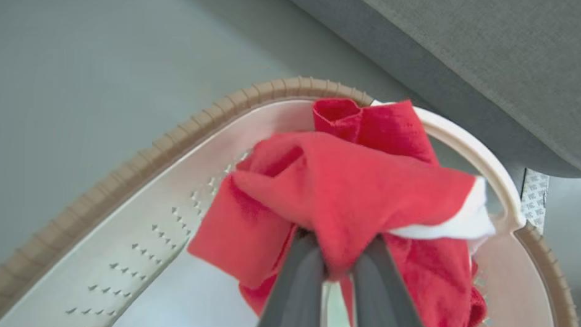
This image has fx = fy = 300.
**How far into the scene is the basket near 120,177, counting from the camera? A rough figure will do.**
13 centimeters.

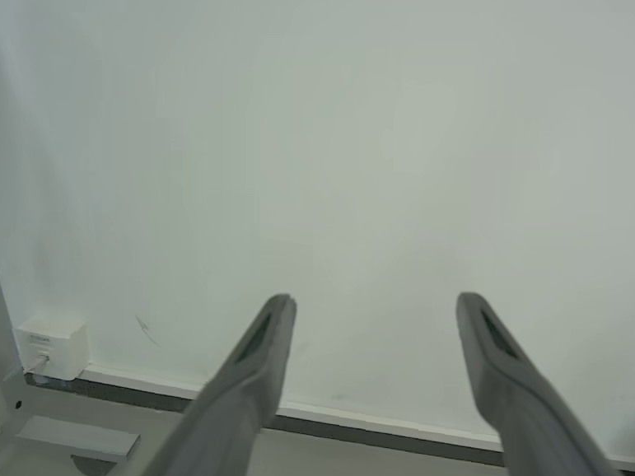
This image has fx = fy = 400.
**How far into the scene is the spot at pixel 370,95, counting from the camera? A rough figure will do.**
51 centimeters.

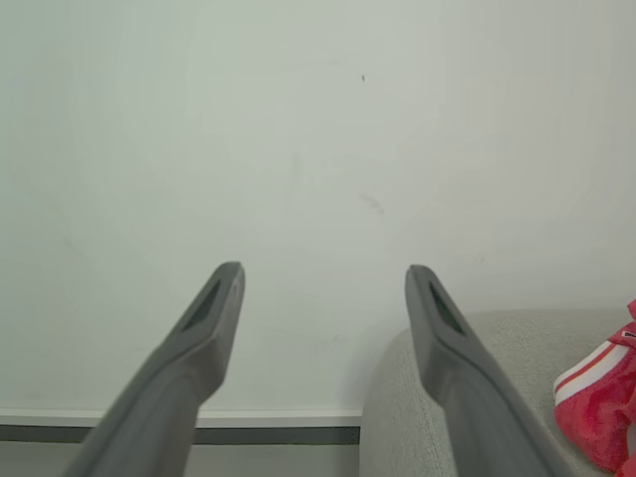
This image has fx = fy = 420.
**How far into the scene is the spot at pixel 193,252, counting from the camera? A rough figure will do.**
59 centimeters.

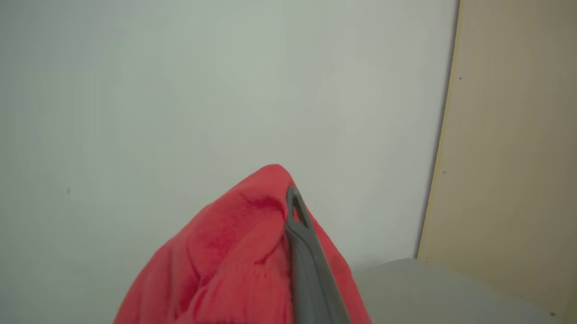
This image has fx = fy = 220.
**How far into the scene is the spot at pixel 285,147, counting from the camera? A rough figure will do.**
60 centimeters.

